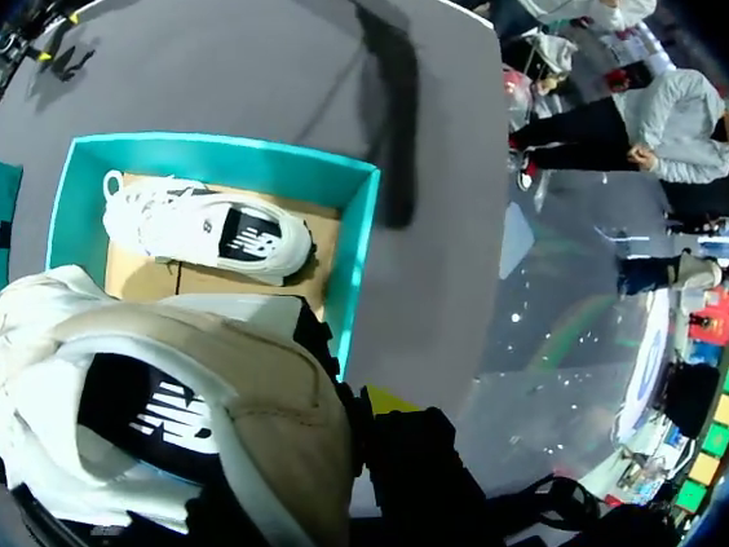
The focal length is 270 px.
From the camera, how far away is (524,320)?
4.875 ft

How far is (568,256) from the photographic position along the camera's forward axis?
1.582m

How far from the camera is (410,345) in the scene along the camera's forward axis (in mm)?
408

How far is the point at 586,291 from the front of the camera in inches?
65.57

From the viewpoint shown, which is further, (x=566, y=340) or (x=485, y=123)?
(x=566, y=340)

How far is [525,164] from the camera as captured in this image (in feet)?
4.422

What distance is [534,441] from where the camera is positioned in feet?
5.327

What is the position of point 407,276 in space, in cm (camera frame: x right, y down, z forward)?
(6.4, 0.4, 40.1)

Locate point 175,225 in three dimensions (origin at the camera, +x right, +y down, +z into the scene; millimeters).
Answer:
(-195, -52, 232)

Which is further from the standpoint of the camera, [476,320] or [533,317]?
[533,317]

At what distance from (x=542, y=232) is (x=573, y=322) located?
79.4 cm

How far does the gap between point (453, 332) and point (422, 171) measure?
10.34 inches

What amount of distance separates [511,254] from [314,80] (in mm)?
1434

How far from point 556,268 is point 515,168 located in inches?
28.91

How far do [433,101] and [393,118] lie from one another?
95 millimetres

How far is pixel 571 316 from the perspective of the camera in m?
1.625

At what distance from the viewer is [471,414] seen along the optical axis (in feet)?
4.661

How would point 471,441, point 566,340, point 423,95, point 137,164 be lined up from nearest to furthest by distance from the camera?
point 137,164 → point 423,95 → point 471,441 → point 566,340

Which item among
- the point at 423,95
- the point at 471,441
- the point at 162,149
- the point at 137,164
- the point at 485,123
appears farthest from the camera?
the point at 471,441

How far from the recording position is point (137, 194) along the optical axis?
235 millimetres

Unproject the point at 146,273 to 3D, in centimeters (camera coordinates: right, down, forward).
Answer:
(-30.9, -0.4, 30.0)

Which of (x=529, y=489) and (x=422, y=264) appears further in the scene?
(x=529, y=489)

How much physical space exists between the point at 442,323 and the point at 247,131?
1.375 feet
